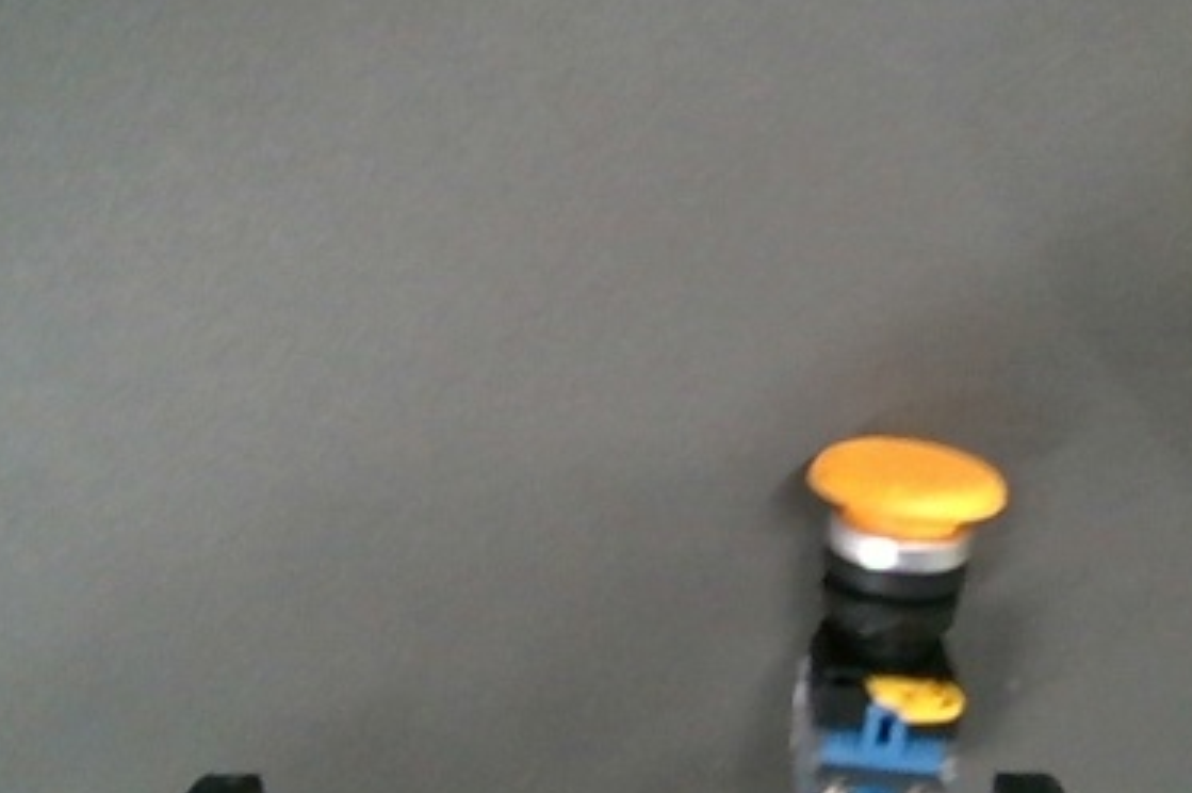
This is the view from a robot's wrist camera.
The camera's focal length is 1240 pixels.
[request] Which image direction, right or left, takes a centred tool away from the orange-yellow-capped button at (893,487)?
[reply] Left.
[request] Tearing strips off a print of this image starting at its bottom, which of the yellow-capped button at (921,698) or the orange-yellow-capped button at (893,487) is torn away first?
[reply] The yellow-capped button.
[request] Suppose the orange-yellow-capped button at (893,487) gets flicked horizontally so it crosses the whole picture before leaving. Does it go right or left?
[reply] Left.
